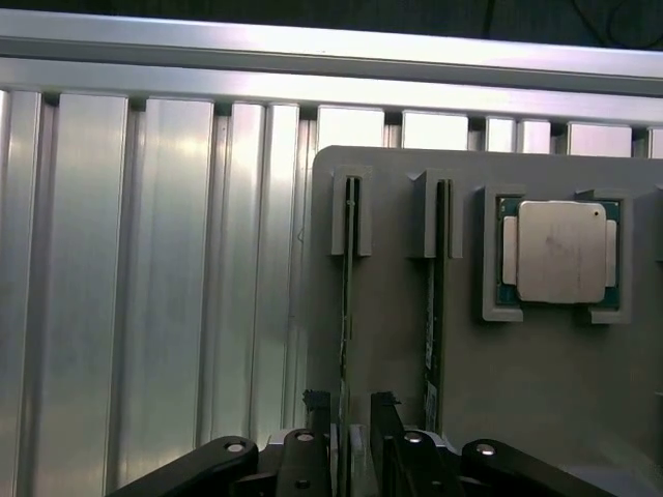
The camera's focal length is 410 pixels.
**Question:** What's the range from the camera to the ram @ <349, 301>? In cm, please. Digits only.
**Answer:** 16.5

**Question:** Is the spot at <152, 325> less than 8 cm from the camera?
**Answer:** No

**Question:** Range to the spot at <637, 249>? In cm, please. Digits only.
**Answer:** 18.5

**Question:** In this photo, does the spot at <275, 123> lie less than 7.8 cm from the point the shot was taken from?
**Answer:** No

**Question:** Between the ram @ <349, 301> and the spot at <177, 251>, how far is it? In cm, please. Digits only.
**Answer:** 8.4

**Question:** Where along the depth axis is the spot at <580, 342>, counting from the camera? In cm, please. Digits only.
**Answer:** 18.2

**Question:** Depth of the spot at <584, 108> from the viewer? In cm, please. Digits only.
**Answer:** 19.4

